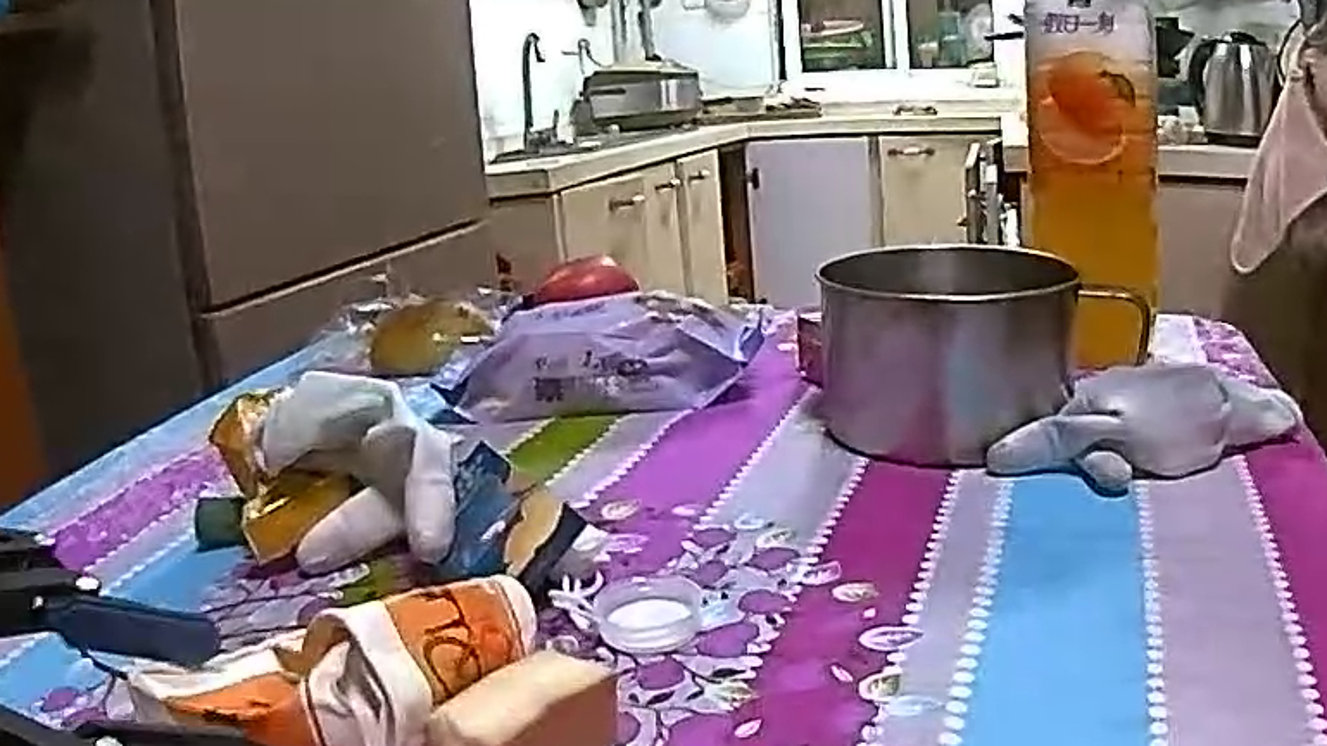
est. length of the purple packet ... 20 centimeters
real distance the purple packet at (606, 360) to the small white lid at (649, 612) ... 26 centimeters
the orange drink bottle at (1093, 125) / the steel pot at (943, 349) distance ... 22 centimeters
